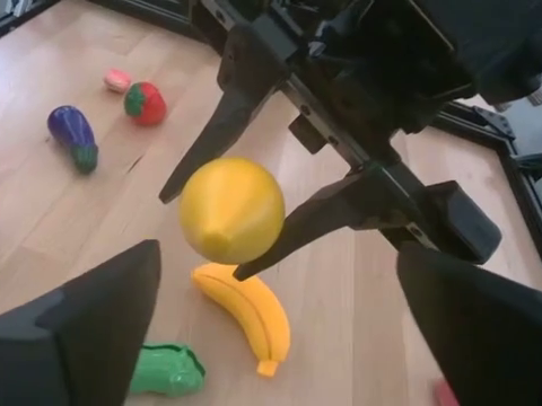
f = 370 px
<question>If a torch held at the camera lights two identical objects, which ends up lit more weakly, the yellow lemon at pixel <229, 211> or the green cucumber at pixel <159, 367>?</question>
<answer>the green cucumber</answer>
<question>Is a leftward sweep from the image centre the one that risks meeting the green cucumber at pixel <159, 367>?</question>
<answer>yes</answer>
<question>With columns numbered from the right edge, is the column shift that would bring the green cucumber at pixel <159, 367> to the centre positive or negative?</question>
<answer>negative</answer>
